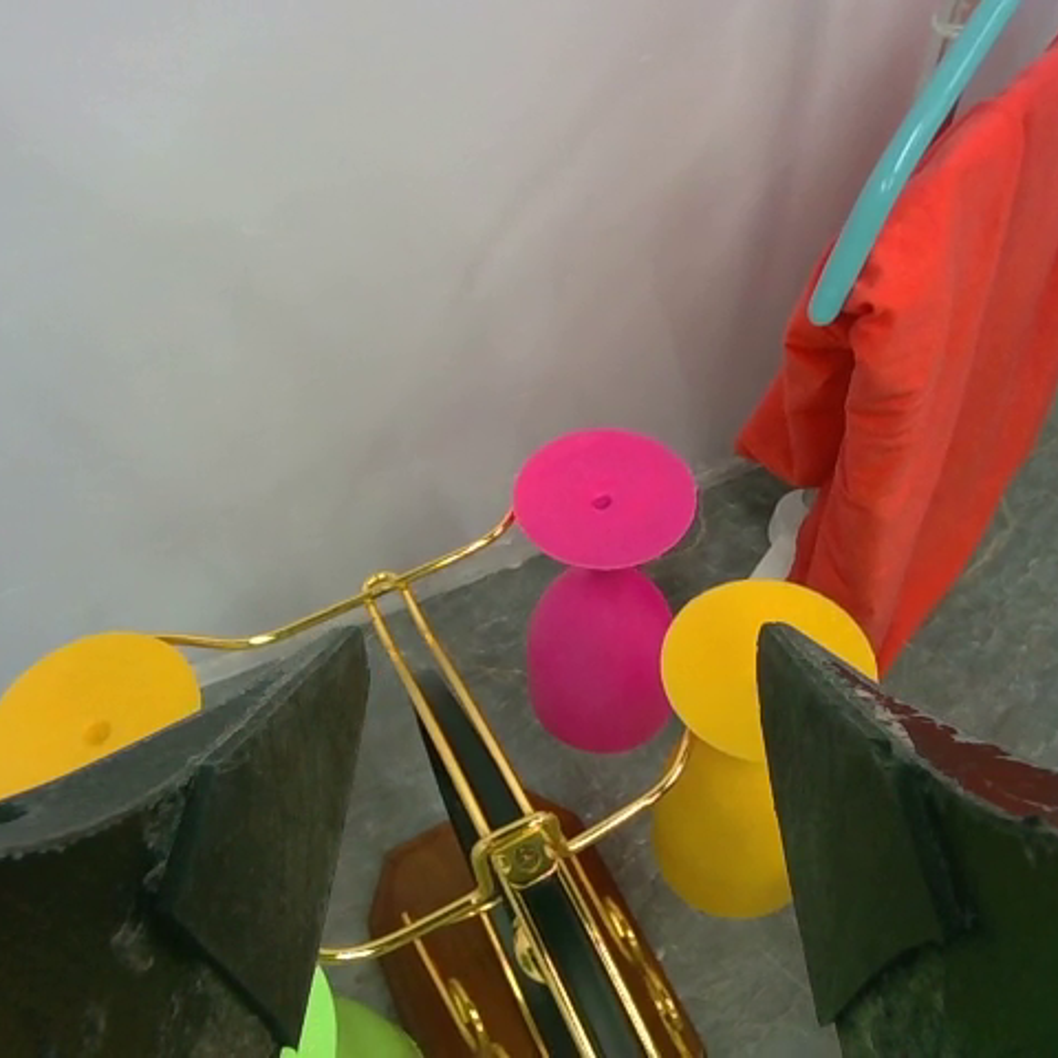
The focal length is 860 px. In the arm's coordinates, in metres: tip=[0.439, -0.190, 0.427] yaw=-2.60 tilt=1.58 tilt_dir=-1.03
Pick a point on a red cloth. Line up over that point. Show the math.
Red cloth: pixel (907, 406)
Where the gripper would land: (582, 876)
Offset right in the picture ≈ 0.131 m
Offset up in the picture ≈ 0.170 m
Picture right, in the arm's axes = (cos(yaw), sin(yaw)) = (cos(-2.60), sin(-2.60)) = (-0.857, -0.516)
Picture up, in the arm's axes = (-sin(yaw), cos(yaw)) = (0.516, -0.857)
Move = offset right × picture right + offset up × picture up = 0.131 × (-0.857, -0.516) + 0.170 × (0.516, -0.857) = (-0.025, -0.213) m
Goal = tip + move = (0.439, -0.190) + (-0.025, -0.213) = (0.414, -0.403) m
Distance to move = √((-0.025)² + (-0.213)²) = 0.214 m
Lined up to begin with (within 0.02 m)? 0.214 ≥ 0.02, so no
